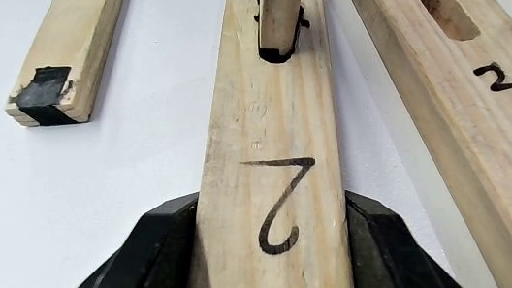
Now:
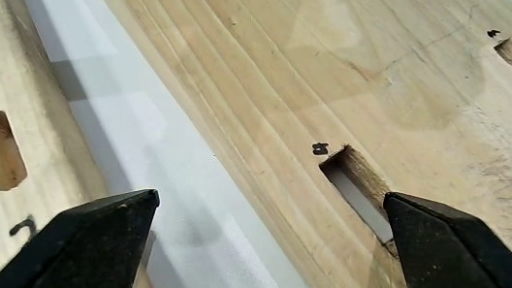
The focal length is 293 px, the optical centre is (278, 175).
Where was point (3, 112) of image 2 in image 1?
out of view
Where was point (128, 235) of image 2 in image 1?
on the gripper
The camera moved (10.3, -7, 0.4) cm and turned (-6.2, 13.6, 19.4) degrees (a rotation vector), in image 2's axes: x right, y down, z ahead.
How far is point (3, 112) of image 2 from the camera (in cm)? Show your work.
Same point in image 1: out of view, so can't triangulate
Depth ≈ 10.3 cm
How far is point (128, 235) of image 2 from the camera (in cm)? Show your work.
Same point in image 1: it moves with the camera, so can't triangulate
Depth ≈ 8.0 cm
